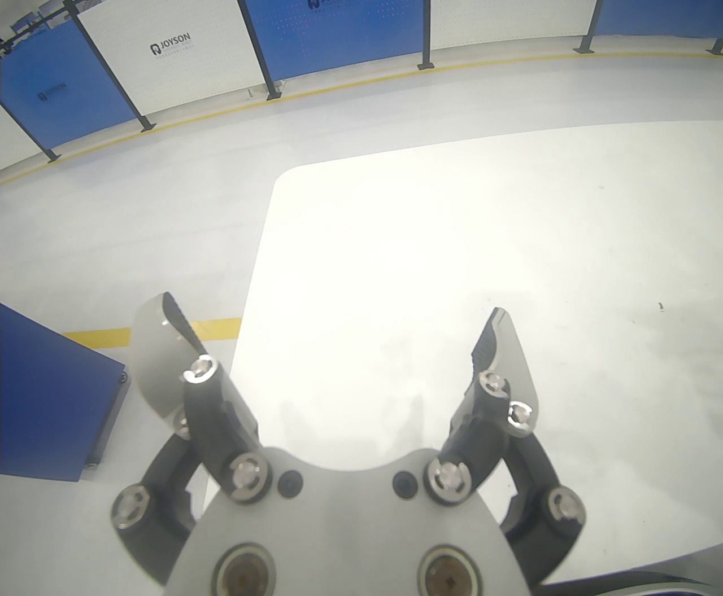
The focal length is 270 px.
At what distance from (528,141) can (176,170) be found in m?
2.62

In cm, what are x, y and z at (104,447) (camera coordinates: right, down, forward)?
(-98.0, 59.7, 100.1)

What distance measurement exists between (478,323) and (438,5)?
3.09 m

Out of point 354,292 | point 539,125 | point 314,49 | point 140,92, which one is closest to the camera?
point 354,292

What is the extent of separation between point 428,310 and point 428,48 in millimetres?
3138

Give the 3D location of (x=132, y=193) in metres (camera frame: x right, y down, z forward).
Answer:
(-1.797, -0.850, 2.130)

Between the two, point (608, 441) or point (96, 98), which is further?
point (96, 98)

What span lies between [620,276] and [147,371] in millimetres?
433

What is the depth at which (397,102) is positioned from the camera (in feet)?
7.11

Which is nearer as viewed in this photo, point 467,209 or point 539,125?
point 467,209

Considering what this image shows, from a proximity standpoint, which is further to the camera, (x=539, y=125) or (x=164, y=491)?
(x=539, y=125)

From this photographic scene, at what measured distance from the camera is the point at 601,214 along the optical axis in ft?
1.15

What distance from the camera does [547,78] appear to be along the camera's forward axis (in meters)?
1.99

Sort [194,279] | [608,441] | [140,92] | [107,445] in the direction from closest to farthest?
[608,441], [107,445], [194,279], [140,92]

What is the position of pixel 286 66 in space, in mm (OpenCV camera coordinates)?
(-645, -2277, 2566)

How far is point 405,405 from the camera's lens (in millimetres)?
255

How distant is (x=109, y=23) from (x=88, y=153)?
4.734ft

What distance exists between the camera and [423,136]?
1816mm

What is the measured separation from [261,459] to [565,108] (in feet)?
8.53

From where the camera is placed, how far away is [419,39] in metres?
2.32

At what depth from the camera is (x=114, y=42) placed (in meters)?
2.29

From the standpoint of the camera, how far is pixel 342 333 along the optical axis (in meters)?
0.31

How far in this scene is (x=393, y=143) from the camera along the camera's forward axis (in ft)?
6.00
